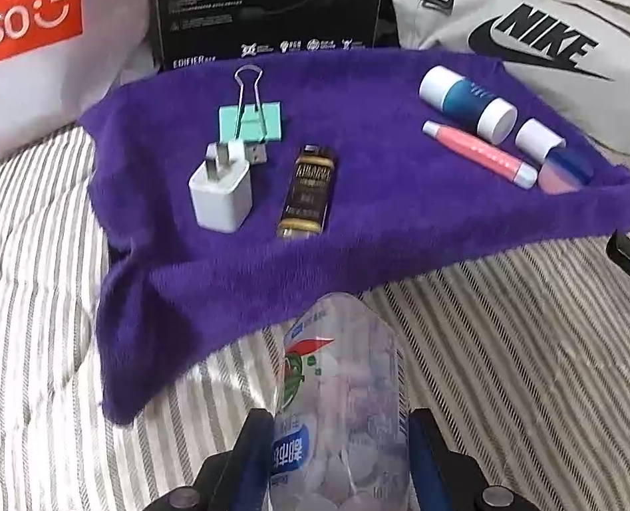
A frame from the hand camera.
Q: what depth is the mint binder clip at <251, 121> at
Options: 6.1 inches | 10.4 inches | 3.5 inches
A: 10.4 inches
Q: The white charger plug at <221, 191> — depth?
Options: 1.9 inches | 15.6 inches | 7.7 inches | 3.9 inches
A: 7.7 inches
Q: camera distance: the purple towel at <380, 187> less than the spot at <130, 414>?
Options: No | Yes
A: No
